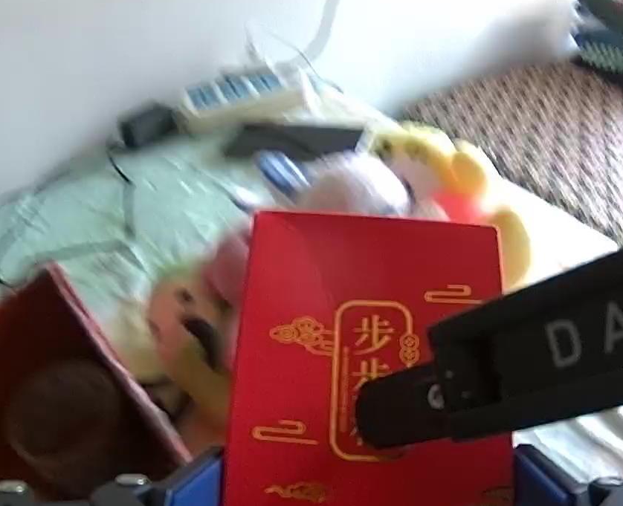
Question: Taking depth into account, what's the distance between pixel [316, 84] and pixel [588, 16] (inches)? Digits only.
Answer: 27.7

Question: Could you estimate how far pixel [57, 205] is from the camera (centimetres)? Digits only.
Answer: 62.3

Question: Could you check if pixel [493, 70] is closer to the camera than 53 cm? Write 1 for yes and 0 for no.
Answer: 0

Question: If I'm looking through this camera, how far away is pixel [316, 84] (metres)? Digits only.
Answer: 0.777

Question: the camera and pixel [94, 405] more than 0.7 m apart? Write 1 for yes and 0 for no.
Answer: 0

